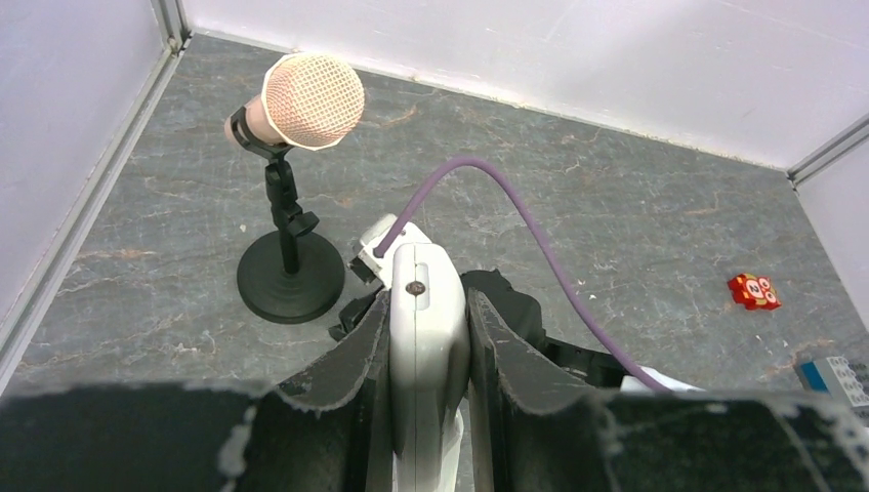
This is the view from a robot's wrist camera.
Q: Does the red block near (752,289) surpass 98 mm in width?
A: No
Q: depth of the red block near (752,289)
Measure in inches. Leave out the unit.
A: 25.9
